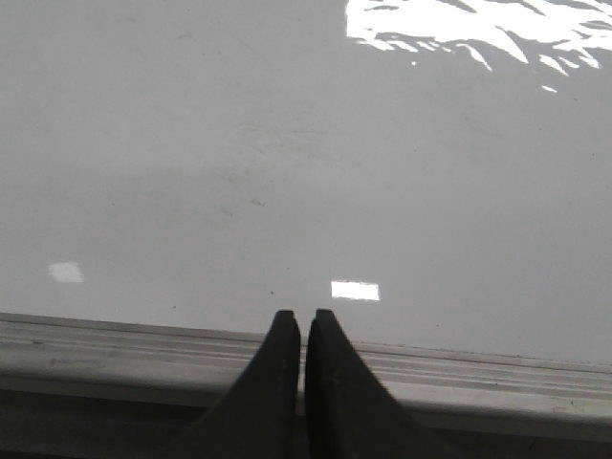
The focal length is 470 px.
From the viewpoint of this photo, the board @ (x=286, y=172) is 7.1 in away.
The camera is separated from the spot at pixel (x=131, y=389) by 6.7 in.
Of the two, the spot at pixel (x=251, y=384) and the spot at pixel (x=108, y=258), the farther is the spot at pixel (x=108, y=258).
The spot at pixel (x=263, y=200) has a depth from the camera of 7.1 in.
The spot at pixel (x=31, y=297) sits 6.9 in from the camera.
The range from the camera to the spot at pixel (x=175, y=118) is 7.2 in.
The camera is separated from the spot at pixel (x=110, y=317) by 6.9 in.
